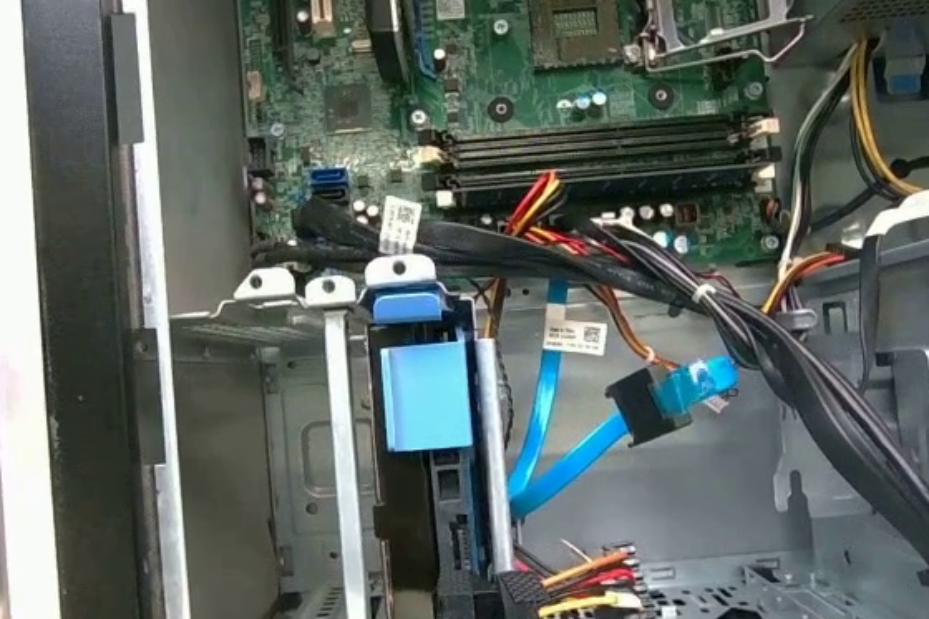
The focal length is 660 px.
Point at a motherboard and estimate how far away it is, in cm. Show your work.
Location: (435, 75)
Edge pixels: (246, 103), (767, 103)
Apparent size = 767 - 246 = 521 px
Physical size: about 24.4 cm
Depth = focal length * physical size / apparent size = 660 * 24.4 / 521 = 30.9 cm
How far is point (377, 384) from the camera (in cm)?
16.7
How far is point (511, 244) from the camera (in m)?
0.23
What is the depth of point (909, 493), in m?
0.19
